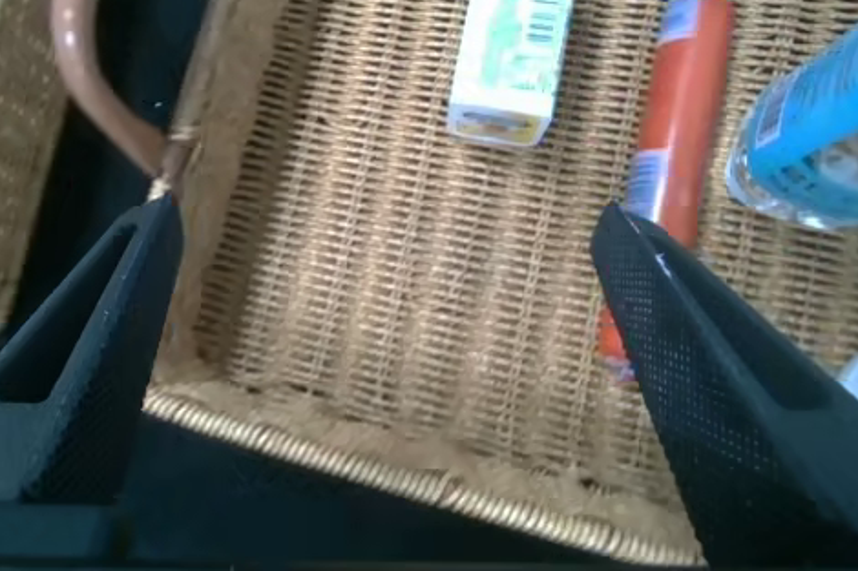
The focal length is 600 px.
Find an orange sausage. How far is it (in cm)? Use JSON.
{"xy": [689, 72], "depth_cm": 25.2}
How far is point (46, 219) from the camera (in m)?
0.310
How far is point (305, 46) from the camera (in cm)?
30.0
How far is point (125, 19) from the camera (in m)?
0.320
